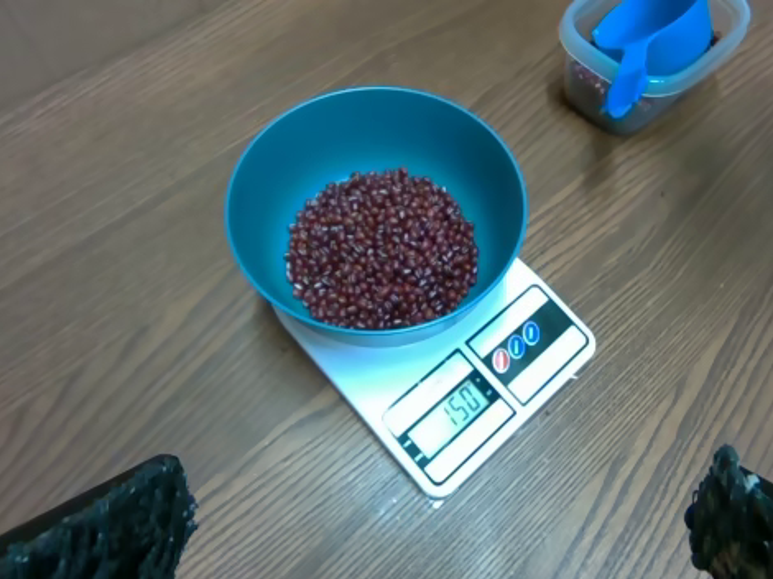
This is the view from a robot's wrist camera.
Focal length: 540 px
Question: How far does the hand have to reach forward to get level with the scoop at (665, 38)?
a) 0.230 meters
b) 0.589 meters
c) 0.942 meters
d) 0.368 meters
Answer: d) 0.368 meters

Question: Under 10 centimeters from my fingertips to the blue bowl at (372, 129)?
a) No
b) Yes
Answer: a) No

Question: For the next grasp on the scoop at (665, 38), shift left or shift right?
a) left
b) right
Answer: b) right

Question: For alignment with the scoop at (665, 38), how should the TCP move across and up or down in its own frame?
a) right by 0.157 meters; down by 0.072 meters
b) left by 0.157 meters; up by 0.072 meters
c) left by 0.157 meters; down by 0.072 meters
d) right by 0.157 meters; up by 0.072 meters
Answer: d) right by 0.157 meters; up by 0.072 meters

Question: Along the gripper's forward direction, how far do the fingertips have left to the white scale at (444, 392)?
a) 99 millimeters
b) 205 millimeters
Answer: b) 205 millimeters

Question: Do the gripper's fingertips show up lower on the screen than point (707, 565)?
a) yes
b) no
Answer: b) no

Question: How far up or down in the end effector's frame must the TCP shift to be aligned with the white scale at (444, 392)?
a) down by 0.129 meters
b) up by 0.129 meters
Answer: a) down by 0.129 meters

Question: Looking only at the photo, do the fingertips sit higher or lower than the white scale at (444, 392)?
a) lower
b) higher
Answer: a) lower

